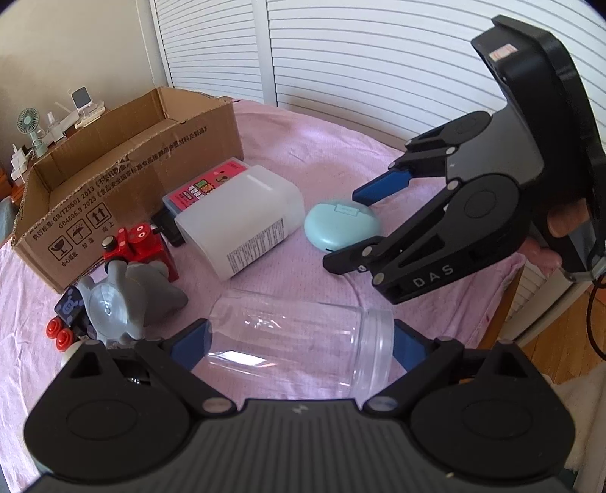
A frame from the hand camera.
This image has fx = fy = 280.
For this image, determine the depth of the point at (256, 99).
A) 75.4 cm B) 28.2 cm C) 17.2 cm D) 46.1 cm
A
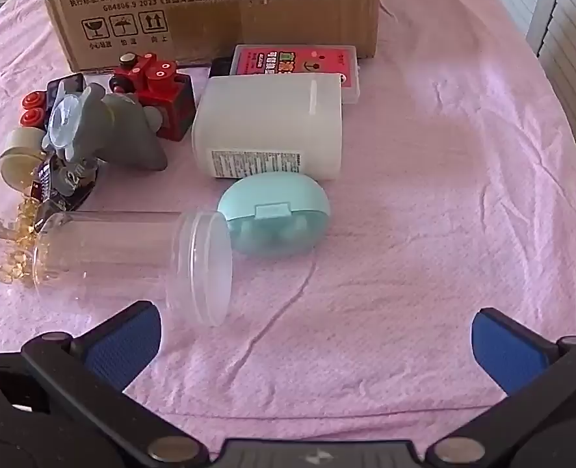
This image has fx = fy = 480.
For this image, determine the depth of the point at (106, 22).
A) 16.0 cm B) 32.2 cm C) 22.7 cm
B
